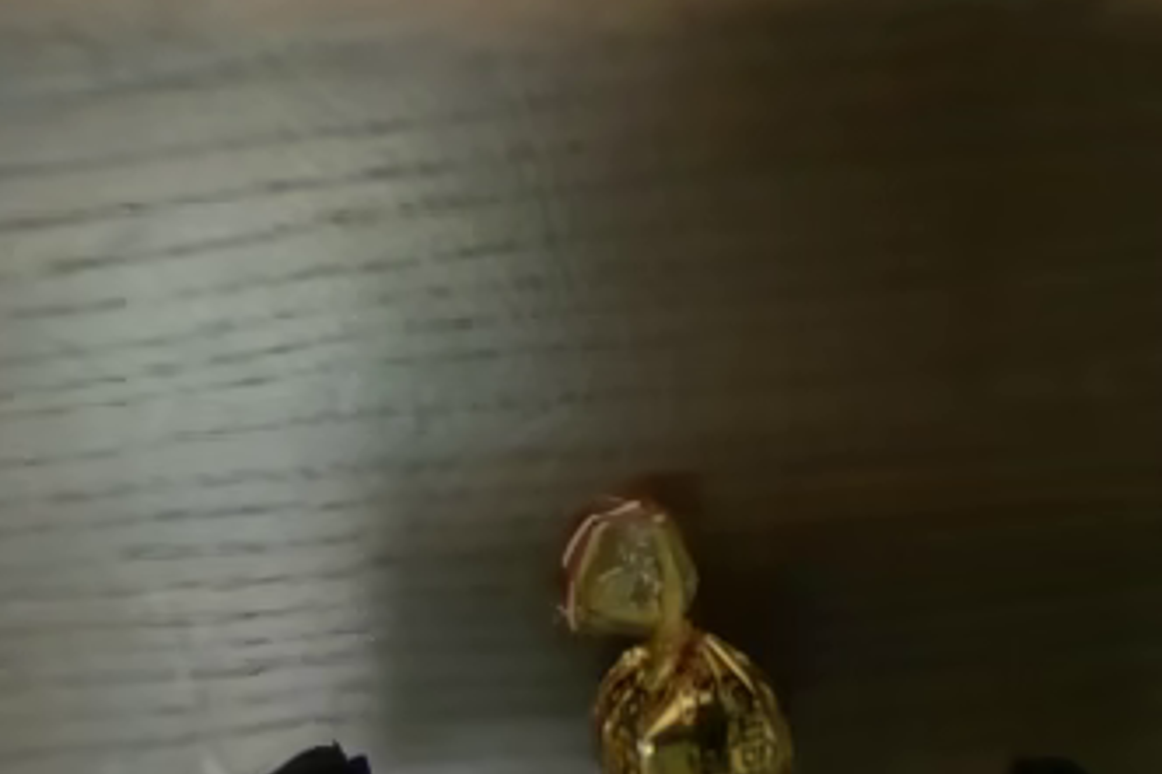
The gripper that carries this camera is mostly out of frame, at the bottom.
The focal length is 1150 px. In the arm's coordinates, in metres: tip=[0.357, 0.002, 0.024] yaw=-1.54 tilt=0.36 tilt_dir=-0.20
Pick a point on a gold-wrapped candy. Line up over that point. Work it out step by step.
Gold-wrapped candy: at (680, 730)
Where the gripper would land: (685, 650)
Gap right in the picture ≈ 0.000 m
Gap up in the picture ≈ -0.008 m
Picture right, in the arm's axes = (cos(yaw), sin(yaw)) = (cos(-1.54), sin(-1.54)) = (0.031, -1.000)
Picture up, in the arm's axes = (-sin(yaw), cos(yaw)) = (1.000, 0.031)
Move = gap right × picture right + gap up × picture up = 0.000 × (0.031, -1.000) + (-0.008) × (1.000, 0.031) = (-0.008, 0.000) m
Goal = tip + move = (0.357, 0.002) + (-0.008, 0.000) = (0.349, 0.002) m
Distance to move = √((-0.008)² + 0.000²) = 0.008 m
Lined up before the move (within 0.02 m)? 0.008 < 0.02, so yes
